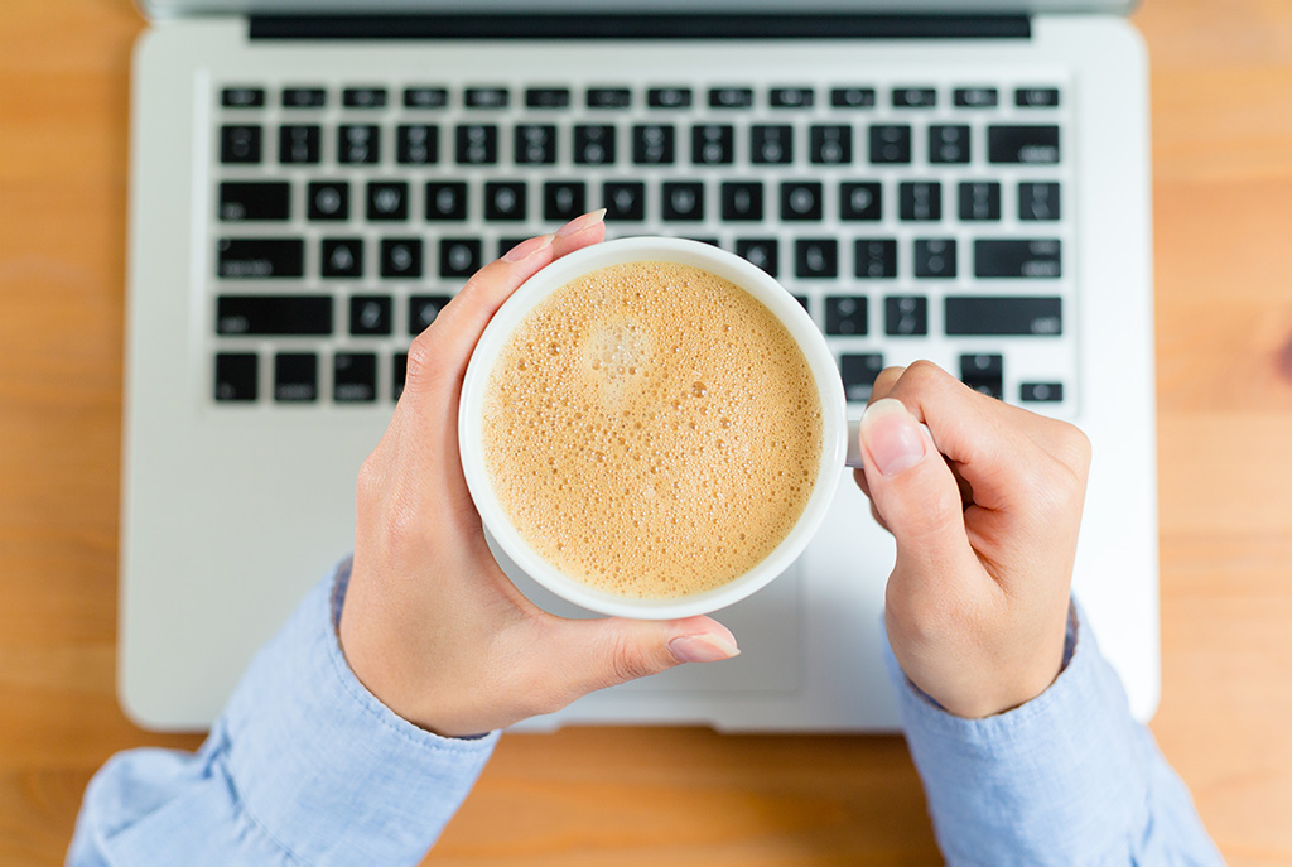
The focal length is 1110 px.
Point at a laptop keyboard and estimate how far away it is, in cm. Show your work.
Position in the image: (657, 160)
Opposite edges: (212, 212), (1071, 212)
Apparent size = 1071 - 212 = 859 px
Actual size ≈ 27.2 cm
Depth = focal length · actual size / apparent size = 1110 · 27.2 / 859 = 35.1 cm
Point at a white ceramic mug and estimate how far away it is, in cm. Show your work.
Position in the image: (745, 280)
Opposite edges: (458, 436), (845, 404)
Apparent size = √((845 - 458)² + (436 - 404)²) = 388 px
Actual size ≈ 9.1 cm
Depth = focal length · actual size / apparent size = 1110 · 9.1 / 388 = 26.0 cm
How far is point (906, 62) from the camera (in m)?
0.35
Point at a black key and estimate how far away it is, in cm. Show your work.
Position in the image: (1004, 316)
Opposite edges: (946, 316), (1062, 317)
Apparent size = √((1062 - 946)² + (317 - 316)²) = 116 px
Actual size ≈ 3.6 cm
Depth = focal length · actual size / apparent size = 1110 · 3.6 / 116 = 34.4 cm
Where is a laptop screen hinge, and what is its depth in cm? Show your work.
Position in the image: (639, 28)
Opposite edges: (251, 28), (1026, 28)
Apparent size = 1026 - 251 = 775 px
Actual size ≈ 25.1 cm
Depth = focal length · actual size / apparent size = 1110 · 25.1 / 775 = 35.9 cm
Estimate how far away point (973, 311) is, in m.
0.35
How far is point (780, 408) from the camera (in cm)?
27.2
